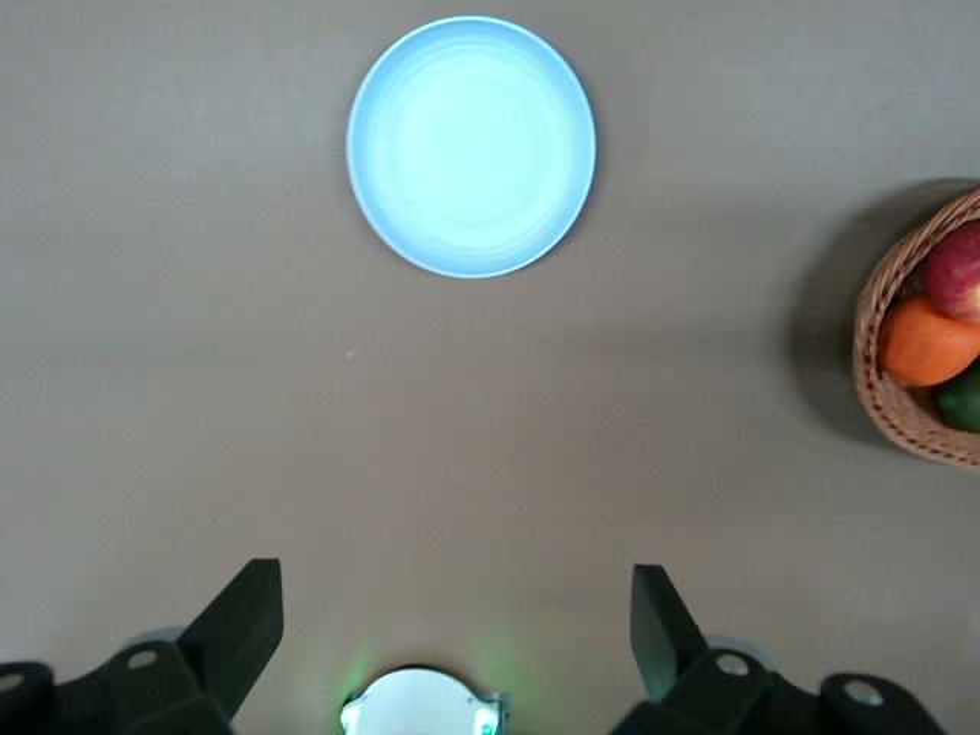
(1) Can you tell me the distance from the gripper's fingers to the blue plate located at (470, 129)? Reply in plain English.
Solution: The blue plate located at (470, 129) lies roughly 415 mm from the fingertips.
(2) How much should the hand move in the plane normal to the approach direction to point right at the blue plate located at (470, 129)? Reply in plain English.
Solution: In the gripper frame, pointing the fingers straight at the blue plate located at (470, 129) calls for a shift of 10 mm to the left and 234 mm up.
